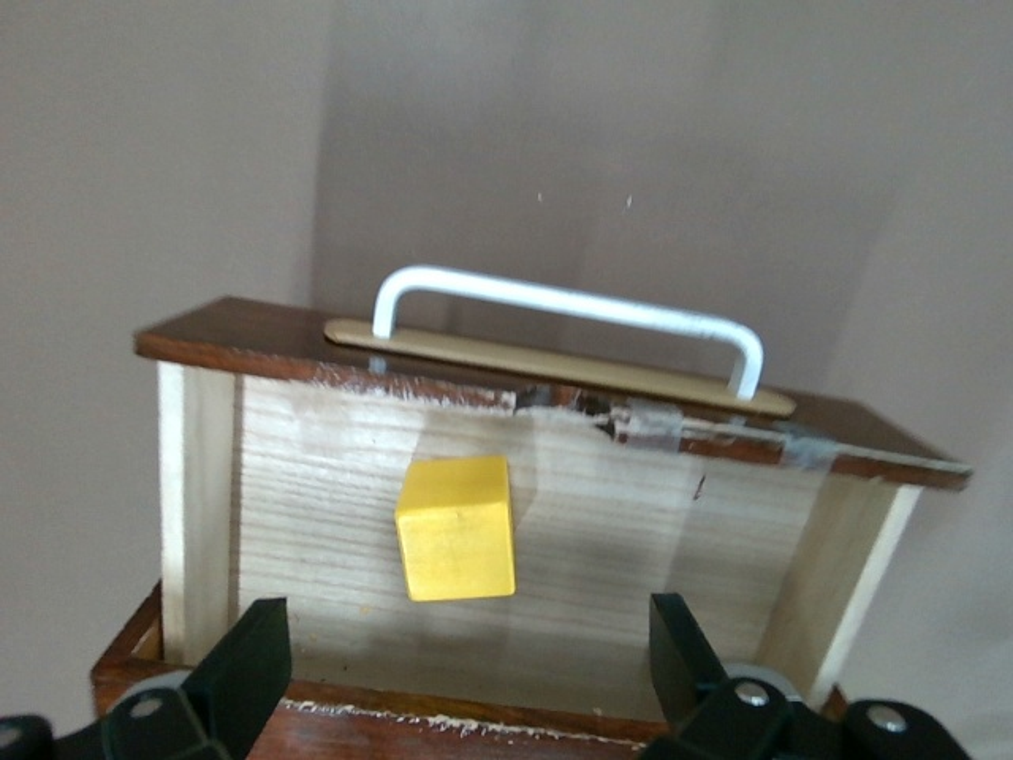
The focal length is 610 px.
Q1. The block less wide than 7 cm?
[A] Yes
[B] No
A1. A

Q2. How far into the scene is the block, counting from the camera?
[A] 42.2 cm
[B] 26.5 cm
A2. B

